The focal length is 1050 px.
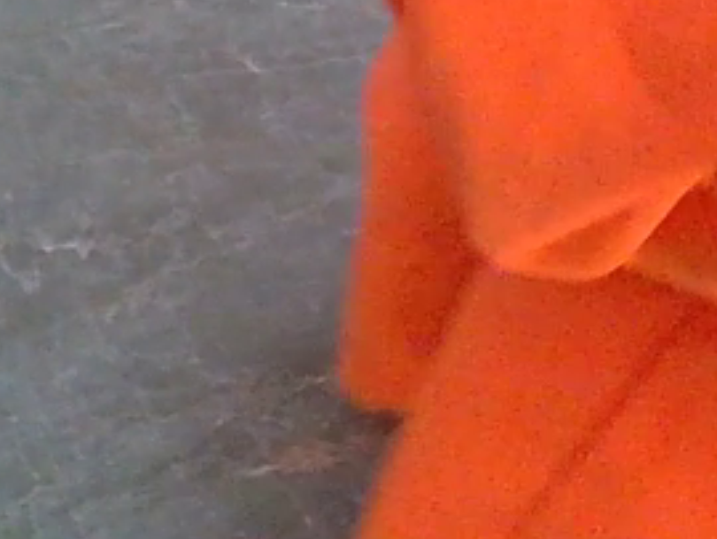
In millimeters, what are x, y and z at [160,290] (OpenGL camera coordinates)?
(-78, -8, -418)

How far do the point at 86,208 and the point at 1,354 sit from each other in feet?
0.244

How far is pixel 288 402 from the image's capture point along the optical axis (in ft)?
1.315

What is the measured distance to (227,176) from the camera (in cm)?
46.2

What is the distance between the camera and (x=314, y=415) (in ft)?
1.313

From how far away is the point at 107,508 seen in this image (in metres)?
0.363

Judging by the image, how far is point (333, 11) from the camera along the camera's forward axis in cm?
54.5

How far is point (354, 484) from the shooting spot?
15.22 inches

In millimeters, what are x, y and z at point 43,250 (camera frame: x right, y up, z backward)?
(-124, 8, -418)

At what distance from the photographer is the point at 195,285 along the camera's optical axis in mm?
424

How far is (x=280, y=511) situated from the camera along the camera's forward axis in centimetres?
37.6

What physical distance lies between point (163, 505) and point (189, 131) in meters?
0.177

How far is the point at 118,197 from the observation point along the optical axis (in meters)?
0.442

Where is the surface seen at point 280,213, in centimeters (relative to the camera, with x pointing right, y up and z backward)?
(-3.4, 2.5, -45.5)
